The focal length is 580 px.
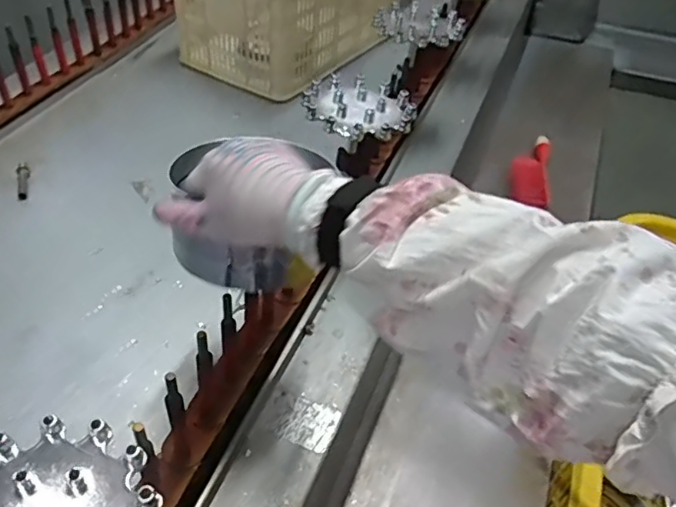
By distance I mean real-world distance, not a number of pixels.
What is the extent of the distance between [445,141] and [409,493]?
0.627m

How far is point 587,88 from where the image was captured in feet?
5.386

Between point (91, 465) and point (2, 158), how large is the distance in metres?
0.765

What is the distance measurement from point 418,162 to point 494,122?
372mm

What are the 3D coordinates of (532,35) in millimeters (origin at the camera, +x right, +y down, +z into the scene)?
(521, -587, 1711)

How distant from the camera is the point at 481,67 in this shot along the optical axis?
1.257 metres

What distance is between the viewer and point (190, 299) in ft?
2.460

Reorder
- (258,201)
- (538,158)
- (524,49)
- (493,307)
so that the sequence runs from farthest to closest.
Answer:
(524,49) → (538,158) → (258,201) → (493,307)

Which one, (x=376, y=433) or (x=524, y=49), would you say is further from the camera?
(x=524, y=49)

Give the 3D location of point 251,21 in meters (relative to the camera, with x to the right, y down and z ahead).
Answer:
(-0.164, -0.428, 1.100)

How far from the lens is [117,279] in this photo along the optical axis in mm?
768

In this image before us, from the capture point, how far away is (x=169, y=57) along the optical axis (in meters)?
1.258

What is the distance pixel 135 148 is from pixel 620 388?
937mm

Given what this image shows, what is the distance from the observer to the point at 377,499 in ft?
2.478

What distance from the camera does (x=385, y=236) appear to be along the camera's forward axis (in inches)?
15.47

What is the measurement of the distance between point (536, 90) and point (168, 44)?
3.213 ft

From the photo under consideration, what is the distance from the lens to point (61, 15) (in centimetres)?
237.4

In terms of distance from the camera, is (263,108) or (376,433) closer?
(376,433)

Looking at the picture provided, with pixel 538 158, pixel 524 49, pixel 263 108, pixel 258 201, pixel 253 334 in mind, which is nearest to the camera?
pixel 258 201

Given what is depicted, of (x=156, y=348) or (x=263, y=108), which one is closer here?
(x=156, y=348)

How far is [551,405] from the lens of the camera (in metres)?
0.323

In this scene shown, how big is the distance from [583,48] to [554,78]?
0.112 metres

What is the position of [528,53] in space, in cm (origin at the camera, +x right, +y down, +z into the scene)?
(50.7, -53.5, 169.2)
